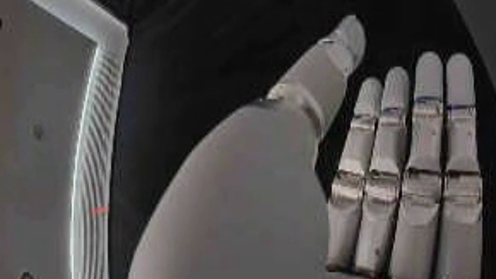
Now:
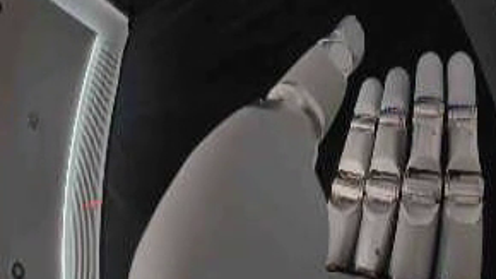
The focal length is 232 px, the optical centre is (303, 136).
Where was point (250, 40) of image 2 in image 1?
[248, 38]
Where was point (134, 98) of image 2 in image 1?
[136, 104]
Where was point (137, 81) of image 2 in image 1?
[139, 87]
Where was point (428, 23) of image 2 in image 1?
[422, 9]
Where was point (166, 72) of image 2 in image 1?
[167, 76]
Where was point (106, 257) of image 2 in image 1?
[114, 264]
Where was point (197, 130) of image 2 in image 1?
[199, 131]
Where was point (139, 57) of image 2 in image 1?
[140, 64]
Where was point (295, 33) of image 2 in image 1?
[292, 28]
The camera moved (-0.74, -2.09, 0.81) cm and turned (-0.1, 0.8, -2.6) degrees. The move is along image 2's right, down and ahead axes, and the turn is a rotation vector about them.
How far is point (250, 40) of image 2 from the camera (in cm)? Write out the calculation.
In image 1: (248, 38)
Lens distortion: too large to triangulate
Estimated depth ≈ 86.2 cm
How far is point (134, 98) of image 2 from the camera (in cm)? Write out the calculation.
In image 1: (136, 104)
Lens distortion: too large to triangulate
Estimated depth ≈ 118.9 cm
